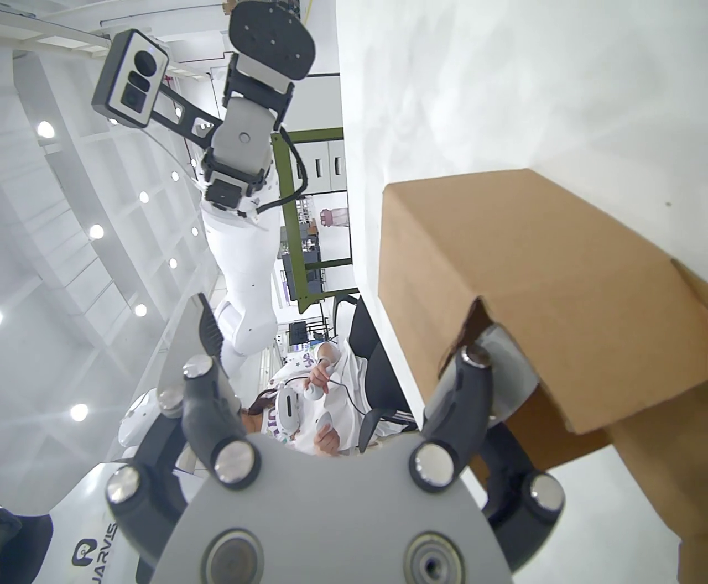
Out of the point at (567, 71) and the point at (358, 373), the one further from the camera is the point at (358, 373).
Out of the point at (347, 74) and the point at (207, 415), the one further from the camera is the point at (347, 74).
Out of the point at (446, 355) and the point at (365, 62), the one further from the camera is the point at (365, 62).
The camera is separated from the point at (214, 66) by 191.3 inches.
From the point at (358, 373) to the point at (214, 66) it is 257.5 inches.
